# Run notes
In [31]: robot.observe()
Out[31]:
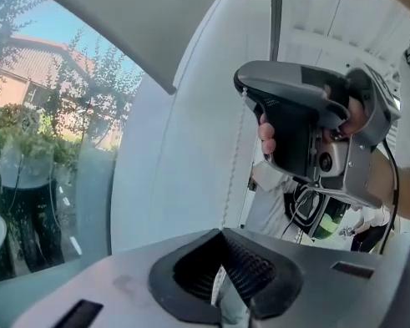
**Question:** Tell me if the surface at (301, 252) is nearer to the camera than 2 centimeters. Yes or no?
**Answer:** No.

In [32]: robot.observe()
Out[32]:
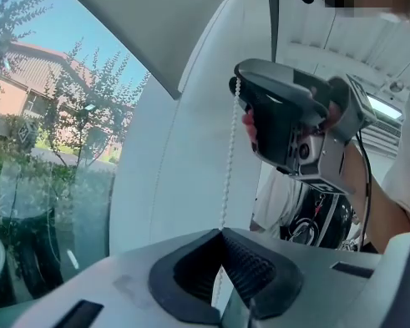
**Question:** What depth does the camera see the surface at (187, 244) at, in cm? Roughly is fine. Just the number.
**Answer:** 8

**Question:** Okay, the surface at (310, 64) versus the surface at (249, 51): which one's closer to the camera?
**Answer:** surface at (249, 51)

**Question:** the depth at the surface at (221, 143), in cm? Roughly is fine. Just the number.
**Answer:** 26

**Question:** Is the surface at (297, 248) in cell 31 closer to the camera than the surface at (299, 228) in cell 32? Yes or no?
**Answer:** Yes.

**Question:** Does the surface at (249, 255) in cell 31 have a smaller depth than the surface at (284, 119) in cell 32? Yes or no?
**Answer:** Yes.

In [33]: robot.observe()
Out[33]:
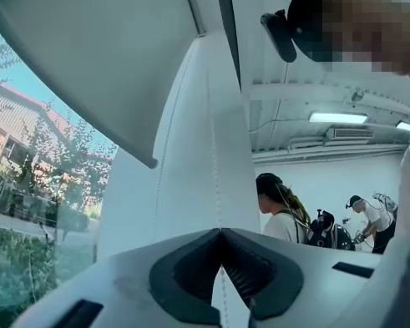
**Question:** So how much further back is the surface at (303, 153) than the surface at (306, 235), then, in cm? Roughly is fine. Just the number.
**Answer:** 159

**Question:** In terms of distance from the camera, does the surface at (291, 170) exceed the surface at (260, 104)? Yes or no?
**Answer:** Yes.

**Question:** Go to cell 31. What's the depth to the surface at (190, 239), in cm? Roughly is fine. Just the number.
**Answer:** 8

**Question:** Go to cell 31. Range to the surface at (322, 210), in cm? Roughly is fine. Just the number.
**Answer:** 35

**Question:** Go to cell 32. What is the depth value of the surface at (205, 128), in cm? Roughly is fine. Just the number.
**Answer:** 27

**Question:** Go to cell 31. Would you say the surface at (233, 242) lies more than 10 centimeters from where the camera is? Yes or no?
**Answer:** No.

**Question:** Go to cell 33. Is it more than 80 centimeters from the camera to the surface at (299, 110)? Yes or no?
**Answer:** Yes.

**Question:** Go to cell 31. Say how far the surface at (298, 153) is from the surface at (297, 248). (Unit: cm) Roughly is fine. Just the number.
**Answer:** 9

